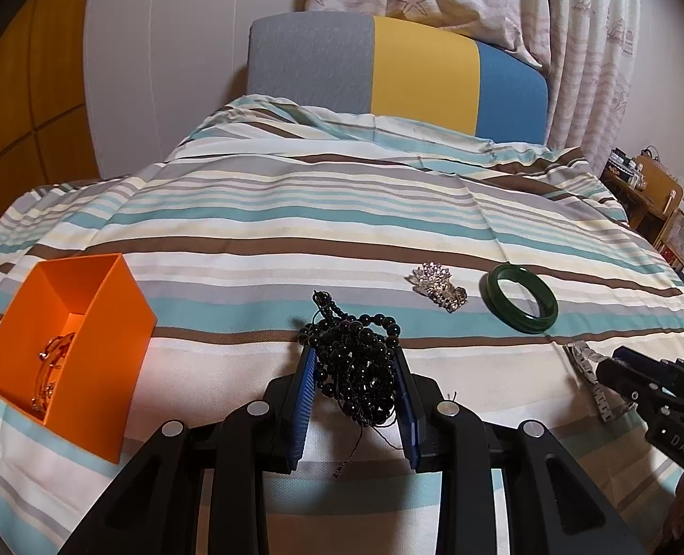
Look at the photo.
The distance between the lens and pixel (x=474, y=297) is 207 millimeters.
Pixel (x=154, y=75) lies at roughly 808 millimeters from the camera.
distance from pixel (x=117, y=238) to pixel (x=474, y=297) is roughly 324 millimeters
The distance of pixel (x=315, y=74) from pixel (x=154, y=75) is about 785 millimeters.
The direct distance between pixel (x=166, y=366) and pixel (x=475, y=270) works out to 242 millimeters.
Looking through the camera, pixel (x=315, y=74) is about 692 millimeters away.
